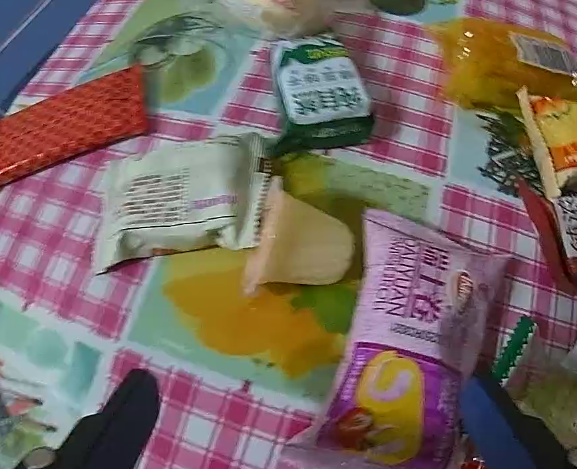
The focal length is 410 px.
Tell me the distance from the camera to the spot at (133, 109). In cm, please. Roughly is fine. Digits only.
22
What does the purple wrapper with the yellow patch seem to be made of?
Thin, shiny plastic
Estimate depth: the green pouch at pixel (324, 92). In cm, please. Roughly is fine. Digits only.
19
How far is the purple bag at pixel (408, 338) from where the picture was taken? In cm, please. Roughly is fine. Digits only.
13
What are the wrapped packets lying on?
A pink-and-white checked cloth with printed pictures
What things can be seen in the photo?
Several wrapped packets in purple, white, green, red and orange-yellow, a small pale beige object, a patterned cloth and dark gripper tips.
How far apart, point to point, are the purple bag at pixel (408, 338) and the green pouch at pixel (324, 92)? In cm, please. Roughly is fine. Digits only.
12
